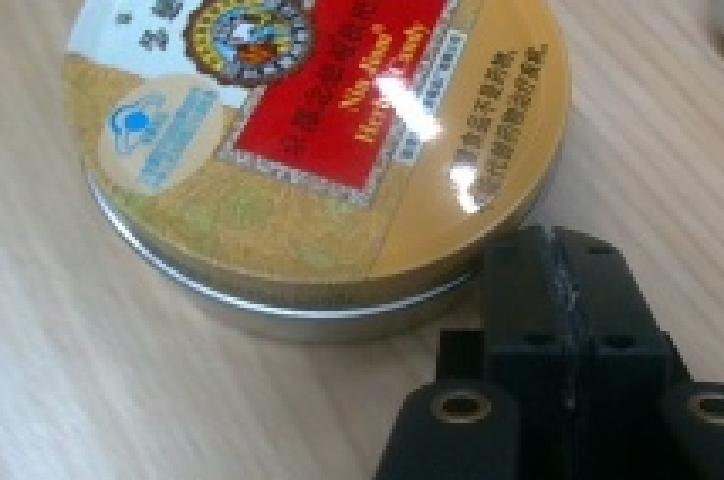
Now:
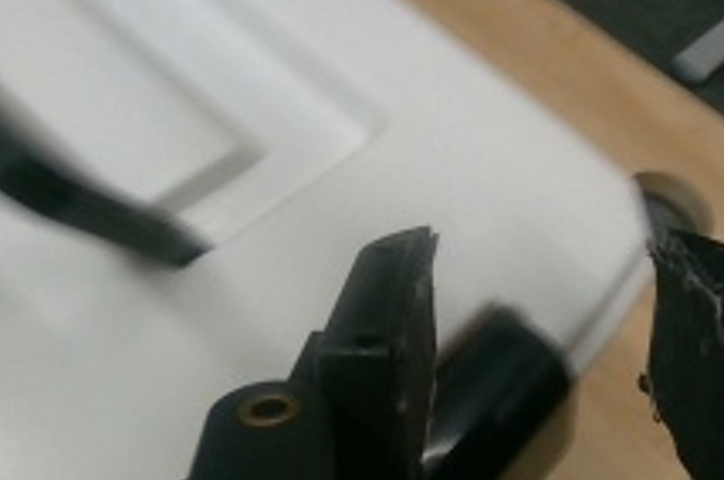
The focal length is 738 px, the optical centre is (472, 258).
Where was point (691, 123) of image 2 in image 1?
out of view
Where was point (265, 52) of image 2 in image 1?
out of view
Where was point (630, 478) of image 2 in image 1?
out of view
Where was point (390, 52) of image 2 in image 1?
out of view
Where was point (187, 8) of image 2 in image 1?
out of view
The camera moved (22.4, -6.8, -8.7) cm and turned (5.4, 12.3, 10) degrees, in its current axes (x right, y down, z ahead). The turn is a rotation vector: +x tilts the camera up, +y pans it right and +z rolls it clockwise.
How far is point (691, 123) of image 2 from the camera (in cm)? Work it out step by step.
Same point in image 1: out of view, so can't triangulate
Depth by eye ~ 40.7 cm
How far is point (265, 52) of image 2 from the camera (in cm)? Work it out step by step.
Same point in image 1: out of view, so can't triangulate
Depth by eye ~ 17.5 cm
